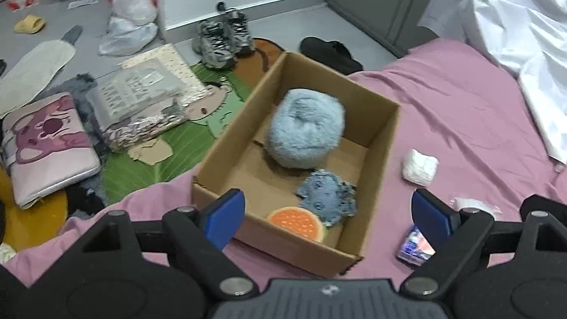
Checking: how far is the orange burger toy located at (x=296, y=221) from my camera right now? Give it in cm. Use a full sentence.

In this image, the depth of the orange burger toy located at (x=296, y=221) is roughly 29 cm.

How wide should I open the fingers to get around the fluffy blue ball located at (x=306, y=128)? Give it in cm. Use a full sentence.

The real-world width of the fluffy blue ball located at (x=306, y=128) is close to 8 cm.

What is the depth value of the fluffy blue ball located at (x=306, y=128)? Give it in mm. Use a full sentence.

From where the picture was taken, the fluffy blue ball located at (x=306, y=128) is about 324 mm away.

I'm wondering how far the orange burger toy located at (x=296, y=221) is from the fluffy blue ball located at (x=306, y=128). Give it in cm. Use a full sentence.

The fluffy blue ball located at (x=306, y=128) and the orange burger toy located at (x=296, y=221) sit about 10 cm from each other.

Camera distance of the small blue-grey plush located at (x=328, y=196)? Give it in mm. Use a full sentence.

The estimated depth of the small blue-grey plush located at (x=328, y=196) from the camera is 325 mm.

